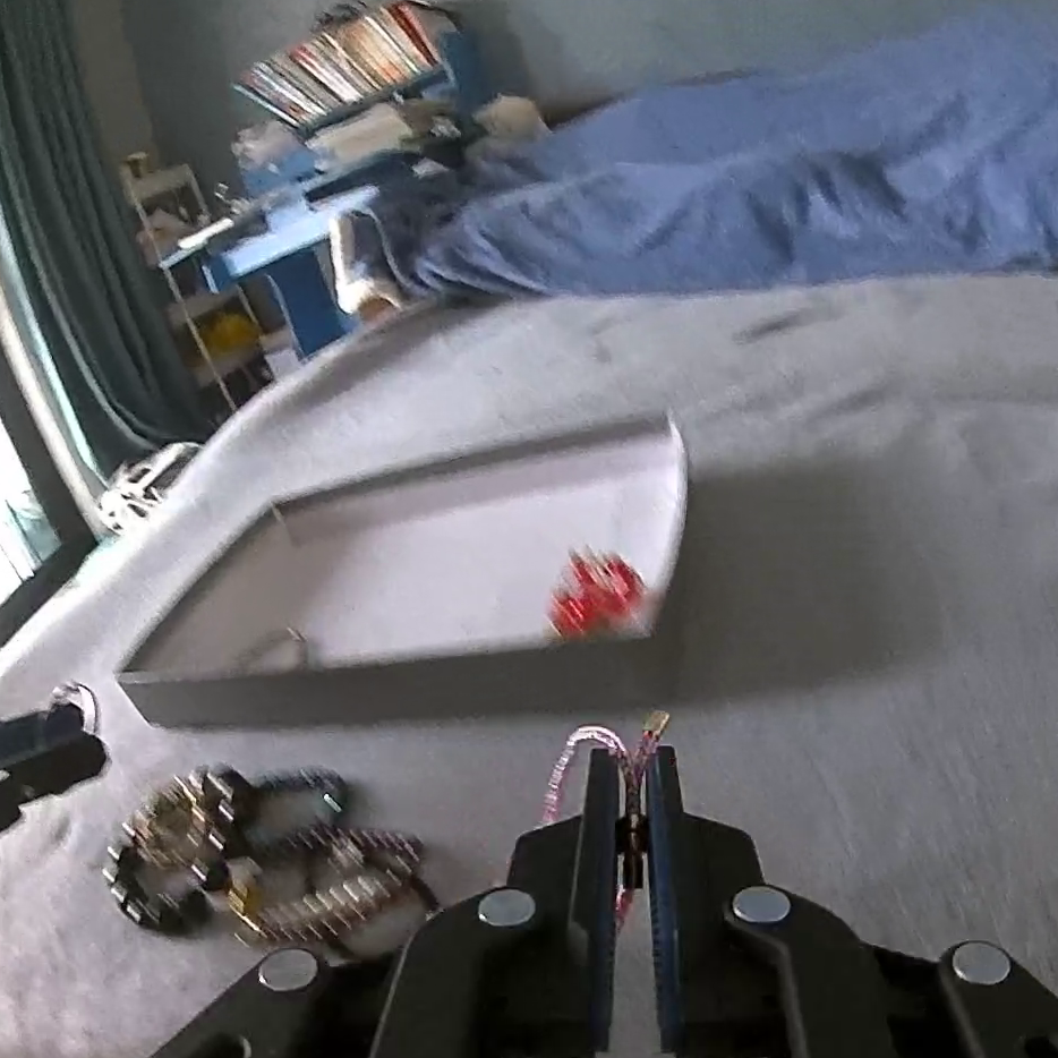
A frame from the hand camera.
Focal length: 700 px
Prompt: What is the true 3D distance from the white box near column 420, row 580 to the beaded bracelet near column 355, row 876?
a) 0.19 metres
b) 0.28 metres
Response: a) 0.19 metres

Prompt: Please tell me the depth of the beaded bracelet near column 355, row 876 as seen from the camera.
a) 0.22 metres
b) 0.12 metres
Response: a) 0.22 metres

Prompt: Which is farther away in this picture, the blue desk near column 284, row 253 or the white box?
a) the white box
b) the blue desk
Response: b) the blue desk

